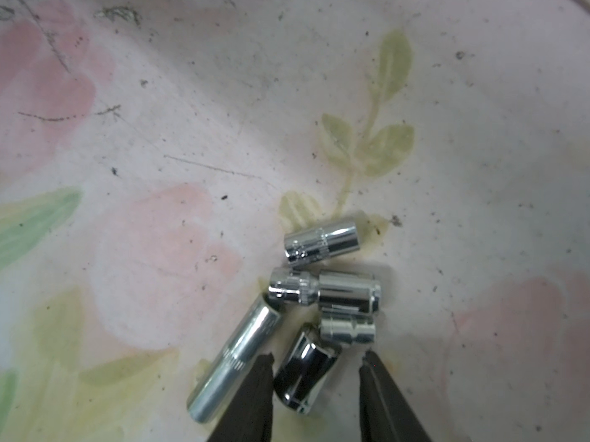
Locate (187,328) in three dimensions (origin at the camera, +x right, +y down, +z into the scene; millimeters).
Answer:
(-42, 39, 116)

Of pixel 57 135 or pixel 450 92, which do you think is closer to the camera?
pixel 450 92

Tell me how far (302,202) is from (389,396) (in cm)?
6.4

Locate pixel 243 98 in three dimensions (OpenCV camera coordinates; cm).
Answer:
(-2.0, -4.6, 11.3)

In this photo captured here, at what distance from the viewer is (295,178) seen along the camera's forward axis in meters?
0.109

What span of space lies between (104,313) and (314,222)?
3.64 inches

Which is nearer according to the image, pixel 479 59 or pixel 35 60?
pixel 479 59

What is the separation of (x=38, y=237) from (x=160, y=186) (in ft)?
0.190

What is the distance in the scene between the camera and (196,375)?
11.5 cm

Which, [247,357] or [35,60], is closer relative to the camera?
[247,357]

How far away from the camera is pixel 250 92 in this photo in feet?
0.369

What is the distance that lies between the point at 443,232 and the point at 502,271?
24 mm

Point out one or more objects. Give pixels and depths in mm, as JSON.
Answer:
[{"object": "desktop", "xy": [176, 136], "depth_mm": 117}, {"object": "darkest socket", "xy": [303, 375], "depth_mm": 95}]

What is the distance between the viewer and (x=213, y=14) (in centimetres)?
11.5

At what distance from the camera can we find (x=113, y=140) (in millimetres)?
121

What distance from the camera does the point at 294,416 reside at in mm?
109

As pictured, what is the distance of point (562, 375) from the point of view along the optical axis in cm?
9.4

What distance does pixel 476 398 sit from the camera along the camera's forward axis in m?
0.099
